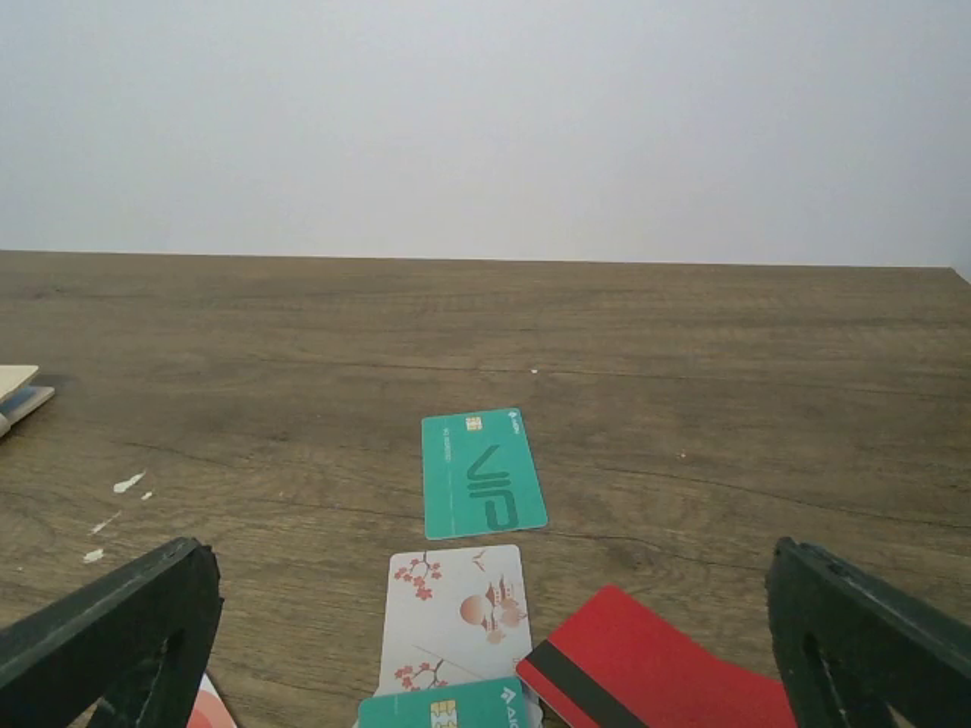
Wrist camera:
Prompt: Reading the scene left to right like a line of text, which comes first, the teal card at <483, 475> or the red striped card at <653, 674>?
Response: the teal card

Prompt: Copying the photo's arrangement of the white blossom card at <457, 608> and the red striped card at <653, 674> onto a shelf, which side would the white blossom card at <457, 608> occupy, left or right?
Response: left

